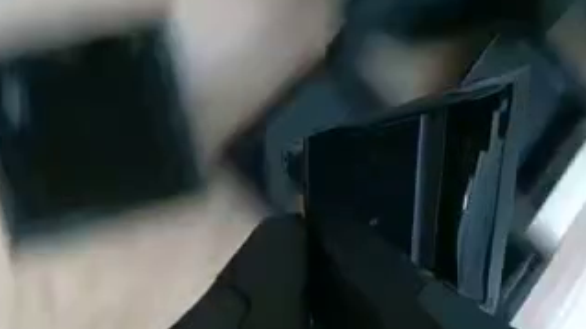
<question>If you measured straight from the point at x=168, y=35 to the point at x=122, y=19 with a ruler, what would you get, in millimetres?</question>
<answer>About 16 millimetres apart.</answer>
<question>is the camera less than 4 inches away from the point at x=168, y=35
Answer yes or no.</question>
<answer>no</answer>
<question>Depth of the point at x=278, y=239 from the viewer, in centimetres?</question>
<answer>Estimated at 9.0 centimetres.</answer>
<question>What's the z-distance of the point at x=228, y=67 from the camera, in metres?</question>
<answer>It's about 0.204 metres away.</answer>
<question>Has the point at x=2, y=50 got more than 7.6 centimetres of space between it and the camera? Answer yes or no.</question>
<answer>yes</answer>
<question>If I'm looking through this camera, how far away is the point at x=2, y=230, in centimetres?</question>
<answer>Somewhere near 18.4 centimetres.</answer>
